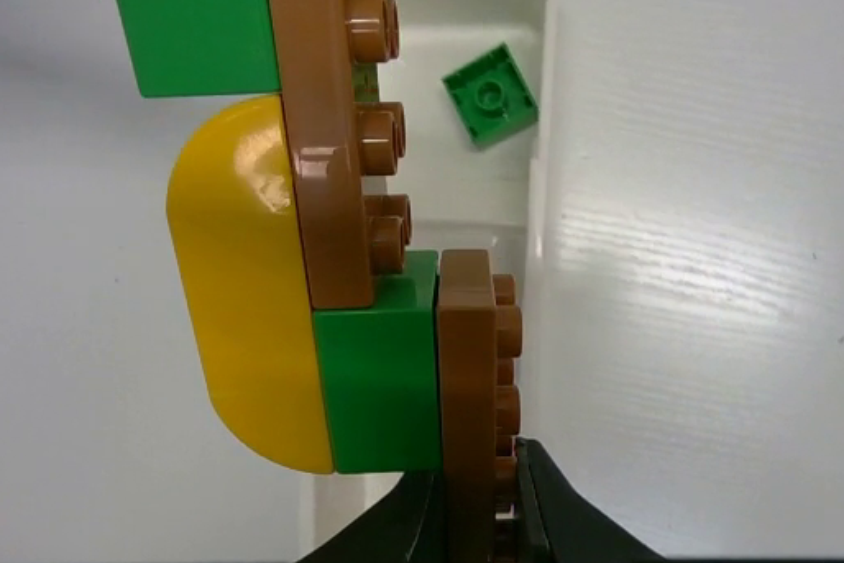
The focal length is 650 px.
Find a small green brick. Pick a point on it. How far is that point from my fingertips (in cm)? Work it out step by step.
Where the fingertips would meet: pixel (482, 453), depth: about 14.9 cm
Small green brick: pixel (488, 89), depth: about 28.3 cm
Forward = object depth - fingertip depth = 28.3 - 14.9 = 13.4 cm
Right of the fingertips: about 0.0 cm
Down from the fingertips: about -14.0 cm
Total distance = sqrt(forward^2 + right^2 + down^2) = sqrt(13.4^2 + 0.0^2 + (-14.0)^2) = 19.4 cm
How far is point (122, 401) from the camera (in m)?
0.347
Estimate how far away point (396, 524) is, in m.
0.093
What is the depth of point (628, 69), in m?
0.291
